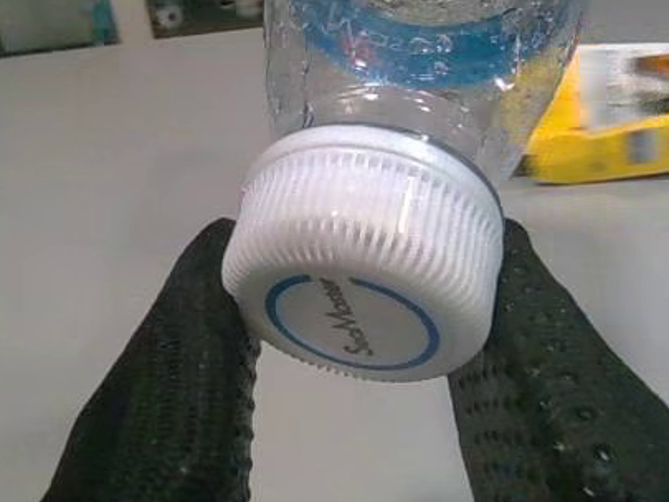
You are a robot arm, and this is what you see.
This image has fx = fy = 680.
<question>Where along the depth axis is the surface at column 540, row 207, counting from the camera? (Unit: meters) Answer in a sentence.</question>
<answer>The z-distance from the camera to the surface at column 540, row 207 is 0.326 meters.</answer>
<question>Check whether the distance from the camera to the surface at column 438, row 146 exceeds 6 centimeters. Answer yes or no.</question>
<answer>yes</answer>
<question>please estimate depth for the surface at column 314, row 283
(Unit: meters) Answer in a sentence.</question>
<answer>The range from the camera to the surface at column 314, row 283 is 0.070 meters.</answer>
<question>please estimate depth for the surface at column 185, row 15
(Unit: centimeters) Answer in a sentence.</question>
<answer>The depth of the surface at column 185, row 15 is 115.4 centimeters.</answer>
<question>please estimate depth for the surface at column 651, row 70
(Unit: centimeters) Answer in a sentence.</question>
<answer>The surface at column 651, row 70 has a depth from the camera of 32.8 centimeters.</answer>
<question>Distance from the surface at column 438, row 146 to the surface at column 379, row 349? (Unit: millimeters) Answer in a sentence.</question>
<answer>The estimated distance from the surface at column 438, row 146 to the surface at column 379, row 349 is 24 millimeters.</answer>
